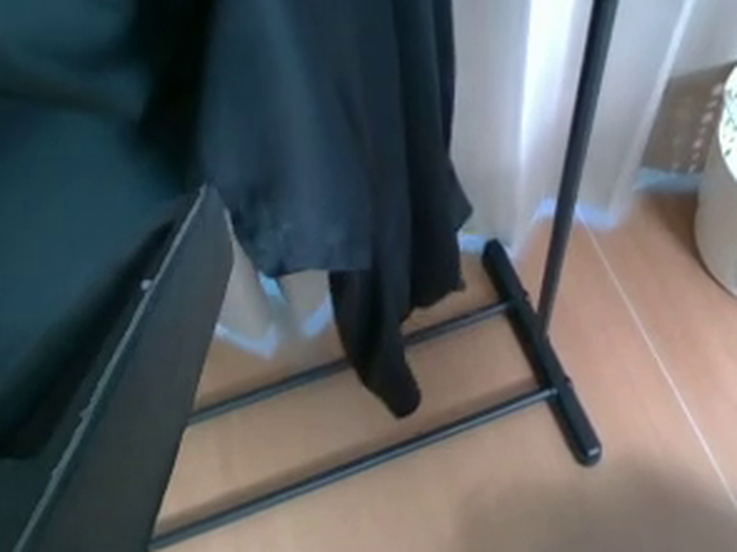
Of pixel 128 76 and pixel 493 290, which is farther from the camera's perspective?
pixel 493 290

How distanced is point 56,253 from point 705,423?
41.02 inches

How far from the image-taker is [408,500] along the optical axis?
3.997 feet

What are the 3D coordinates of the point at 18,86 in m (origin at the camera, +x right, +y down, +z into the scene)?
(-0.166, -0.092, 0.411)

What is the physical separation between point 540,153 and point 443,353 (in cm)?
36.8

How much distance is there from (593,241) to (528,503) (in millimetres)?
493

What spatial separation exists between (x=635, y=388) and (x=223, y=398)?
2.157 ft

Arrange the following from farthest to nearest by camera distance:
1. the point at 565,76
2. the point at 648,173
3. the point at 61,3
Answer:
the point at 648,173, the point at 565,76, the point at 61,3

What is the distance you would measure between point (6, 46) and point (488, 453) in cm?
99.6

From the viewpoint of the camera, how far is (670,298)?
1.354 metres

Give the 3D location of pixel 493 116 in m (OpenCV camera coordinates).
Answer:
(0.171, -0.217, 1.086)

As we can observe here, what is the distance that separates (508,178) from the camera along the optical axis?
1203mm

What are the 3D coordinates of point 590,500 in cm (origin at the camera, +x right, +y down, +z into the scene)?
(33.2, 33.4, 118.7)

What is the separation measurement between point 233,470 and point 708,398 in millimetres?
750

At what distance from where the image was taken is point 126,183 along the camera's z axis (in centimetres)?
52.6

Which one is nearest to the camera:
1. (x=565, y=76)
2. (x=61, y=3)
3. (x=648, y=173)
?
(x=61, y=3)

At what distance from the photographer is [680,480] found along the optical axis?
1.188 meters

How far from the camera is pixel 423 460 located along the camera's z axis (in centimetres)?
124.9

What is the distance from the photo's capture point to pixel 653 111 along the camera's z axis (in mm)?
1164

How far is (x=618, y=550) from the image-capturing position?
114.6 cm

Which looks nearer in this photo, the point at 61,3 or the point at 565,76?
the point at 61,3

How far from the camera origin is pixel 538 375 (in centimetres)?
129.5

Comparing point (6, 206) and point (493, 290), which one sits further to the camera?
point (493, 290)
